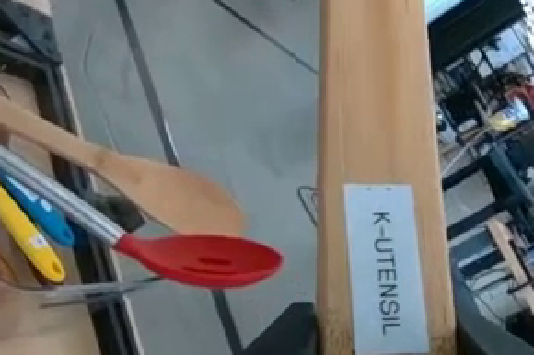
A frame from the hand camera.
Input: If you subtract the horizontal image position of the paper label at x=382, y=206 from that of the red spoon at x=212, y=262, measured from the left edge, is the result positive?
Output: no
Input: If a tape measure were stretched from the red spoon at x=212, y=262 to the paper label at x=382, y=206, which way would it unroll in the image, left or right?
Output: right
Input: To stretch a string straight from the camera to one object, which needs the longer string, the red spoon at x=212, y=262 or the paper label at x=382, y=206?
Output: the red spoon
